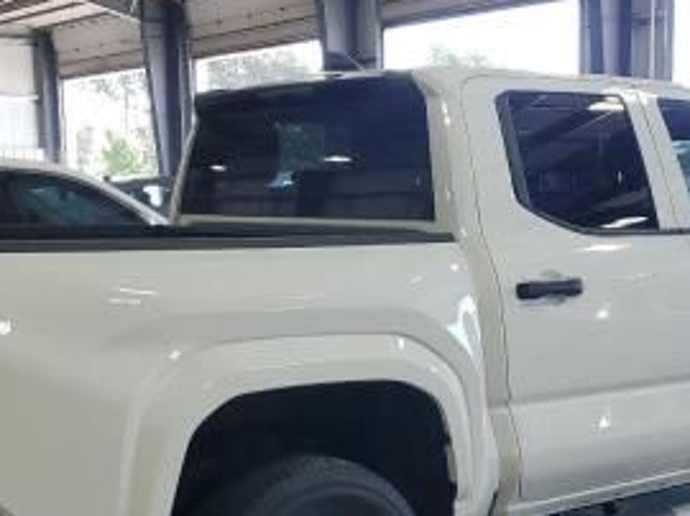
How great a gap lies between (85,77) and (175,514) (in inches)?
913

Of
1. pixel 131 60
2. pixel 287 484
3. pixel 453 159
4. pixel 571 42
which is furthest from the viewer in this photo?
pixel 131 60

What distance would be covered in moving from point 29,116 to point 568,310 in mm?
23122

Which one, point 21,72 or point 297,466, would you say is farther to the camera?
point 21,72

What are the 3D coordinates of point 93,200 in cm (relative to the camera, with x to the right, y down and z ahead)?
(-144, -32, 727)

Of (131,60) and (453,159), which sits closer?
(453,159)

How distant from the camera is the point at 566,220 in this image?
12.3 ft

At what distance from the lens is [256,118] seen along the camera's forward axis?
436cm

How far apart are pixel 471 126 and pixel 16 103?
22.8 m

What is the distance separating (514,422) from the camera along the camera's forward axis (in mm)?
3525

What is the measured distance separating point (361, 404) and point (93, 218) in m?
4.18

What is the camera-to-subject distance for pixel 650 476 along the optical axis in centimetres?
396

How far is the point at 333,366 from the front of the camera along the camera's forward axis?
3.07 m

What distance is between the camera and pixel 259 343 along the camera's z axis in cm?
297

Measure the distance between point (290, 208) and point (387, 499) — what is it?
1330 mm

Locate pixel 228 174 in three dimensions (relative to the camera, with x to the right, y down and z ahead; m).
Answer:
(-0.41, -0.29, 4.49)

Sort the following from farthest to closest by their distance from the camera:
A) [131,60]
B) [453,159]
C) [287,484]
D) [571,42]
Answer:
[131,60] > [571,42] > [453,159] > [287,484]

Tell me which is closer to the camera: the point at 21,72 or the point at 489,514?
the point at 489,514

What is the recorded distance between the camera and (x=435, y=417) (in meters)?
3.34

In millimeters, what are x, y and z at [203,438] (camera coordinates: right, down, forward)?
(-357, 453, 3125)

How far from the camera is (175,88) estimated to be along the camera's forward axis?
21998 mm

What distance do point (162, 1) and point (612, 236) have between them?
1897cm

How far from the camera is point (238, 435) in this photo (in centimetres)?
323
